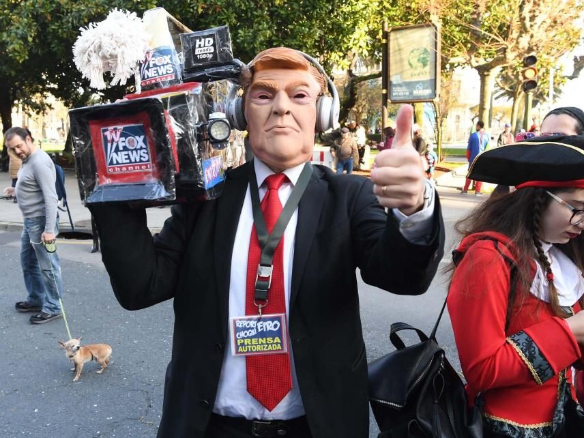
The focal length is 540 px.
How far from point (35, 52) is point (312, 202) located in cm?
1609

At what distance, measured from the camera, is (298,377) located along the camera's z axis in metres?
1.47

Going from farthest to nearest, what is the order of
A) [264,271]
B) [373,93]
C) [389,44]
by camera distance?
[373,93], [389,44], [264,271]

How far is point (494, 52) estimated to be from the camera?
1598 cm

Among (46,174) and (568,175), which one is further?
(46,174)

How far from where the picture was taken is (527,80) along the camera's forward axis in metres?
10.5

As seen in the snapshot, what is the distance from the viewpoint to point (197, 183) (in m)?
1.38

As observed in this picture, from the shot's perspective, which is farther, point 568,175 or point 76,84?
point 76,84

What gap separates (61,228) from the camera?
371 inches

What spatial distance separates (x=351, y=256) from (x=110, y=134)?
2.38ft

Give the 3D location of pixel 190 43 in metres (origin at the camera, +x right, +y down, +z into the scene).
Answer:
(-0.29, -0.51, 1.56)

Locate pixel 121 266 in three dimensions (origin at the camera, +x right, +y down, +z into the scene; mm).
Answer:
(-465, 129, 1483)

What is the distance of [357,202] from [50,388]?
10.8 feet

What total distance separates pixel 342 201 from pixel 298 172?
16 cm

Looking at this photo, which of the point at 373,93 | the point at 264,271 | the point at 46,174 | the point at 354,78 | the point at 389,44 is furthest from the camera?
the point at 373,93

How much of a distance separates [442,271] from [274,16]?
1089cm

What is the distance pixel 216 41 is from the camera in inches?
60.1

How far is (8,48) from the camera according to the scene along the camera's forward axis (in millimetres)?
12667

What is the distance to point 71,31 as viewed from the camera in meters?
12.7

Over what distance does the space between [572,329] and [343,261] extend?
71cm

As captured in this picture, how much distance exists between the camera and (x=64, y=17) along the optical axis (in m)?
12.1

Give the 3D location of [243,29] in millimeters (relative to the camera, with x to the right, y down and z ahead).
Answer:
(-998, -3940, 11254)
